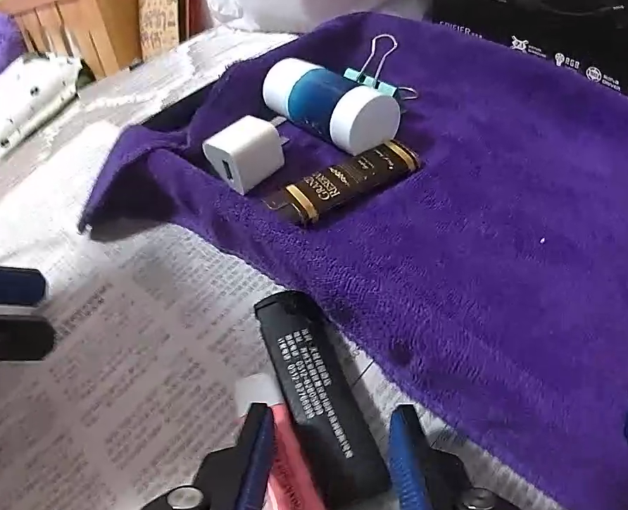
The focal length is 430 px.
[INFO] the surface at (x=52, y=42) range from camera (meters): 1.057
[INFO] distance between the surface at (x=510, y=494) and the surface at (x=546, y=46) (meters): 0.309
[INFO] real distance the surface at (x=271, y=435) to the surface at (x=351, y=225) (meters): 0.108
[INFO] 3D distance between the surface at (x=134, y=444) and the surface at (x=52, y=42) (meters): 1.404
